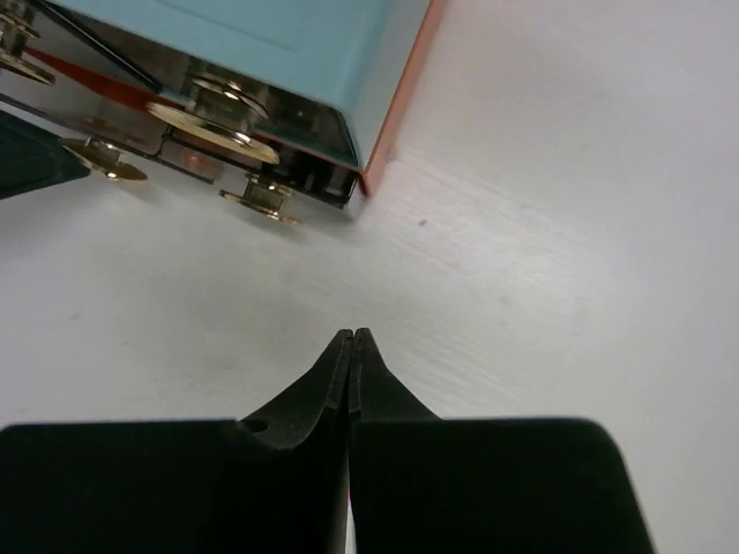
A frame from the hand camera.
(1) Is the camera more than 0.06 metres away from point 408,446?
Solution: No.
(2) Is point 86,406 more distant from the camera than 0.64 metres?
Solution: No.
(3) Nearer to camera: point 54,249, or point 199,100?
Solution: Point 199,100, I think.
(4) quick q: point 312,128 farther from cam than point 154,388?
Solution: No.
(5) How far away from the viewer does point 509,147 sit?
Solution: I'd estimate 0.24 metres.
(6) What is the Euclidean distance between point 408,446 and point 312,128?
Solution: Roughly 0.12 metres in a straight line.
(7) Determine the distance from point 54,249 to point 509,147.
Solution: That's roughly 0.26 metres.
